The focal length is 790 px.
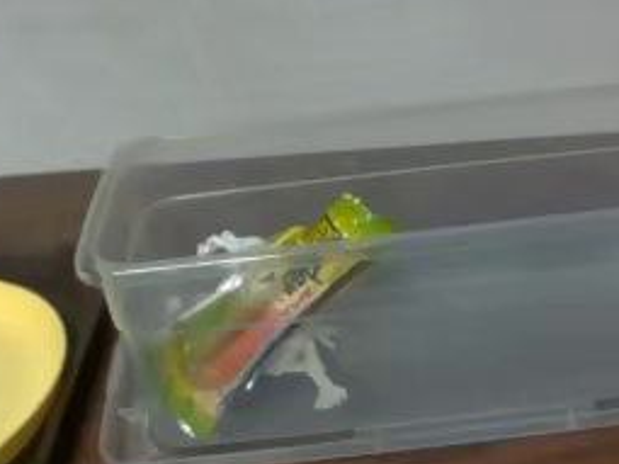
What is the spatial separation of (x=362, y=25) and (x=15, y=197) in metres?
0.287

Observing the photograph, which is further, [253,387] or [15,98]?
[15,98]

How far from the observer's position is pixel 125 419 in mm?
356

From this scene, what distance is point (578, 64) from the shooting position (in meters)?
0.582

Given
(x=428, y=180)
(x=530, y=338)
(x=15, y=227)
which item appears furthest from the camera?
(x=15, y=227)

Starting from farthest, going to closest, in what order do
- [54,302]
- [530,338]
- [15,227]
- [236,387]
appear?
[15,227] → [54,302] → [530,338] → [236,387]

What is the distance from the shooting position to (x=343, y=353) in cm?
37.1

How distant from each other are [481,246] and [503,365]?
0.246 ft

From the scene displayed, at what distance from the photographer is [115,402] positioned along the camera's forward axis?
1.194ft

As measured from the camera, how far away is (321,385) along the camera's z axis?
0.361 m

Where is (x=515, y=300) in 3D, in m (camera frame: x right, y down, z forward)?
(0.105, 0.035, 0.402)

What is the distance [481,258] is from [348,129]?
0.860 feet

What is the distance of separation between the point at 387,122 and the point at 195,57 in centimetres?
14.8

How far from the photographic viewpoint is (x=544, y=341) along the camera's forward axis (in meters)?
0.379

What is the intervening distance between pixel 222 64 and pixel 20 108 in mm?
160

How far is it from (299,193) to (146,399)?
12.5 centimetres

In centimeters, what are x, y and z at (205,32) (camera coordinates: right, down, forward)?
(-7.5, -14.3, 57.3)

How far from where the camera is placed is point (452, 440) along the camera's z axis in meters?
0.331

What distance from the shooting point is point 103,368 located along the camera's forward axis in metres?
0.396

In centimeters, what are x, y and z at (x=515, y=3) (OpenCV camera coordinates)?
(14.6, -16.1, 56.1)

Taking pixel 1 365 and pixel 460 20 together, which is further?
pixel 460 20

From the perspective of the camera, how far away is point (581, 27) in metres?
0.569

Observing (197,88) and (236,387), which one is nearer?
(236,387)
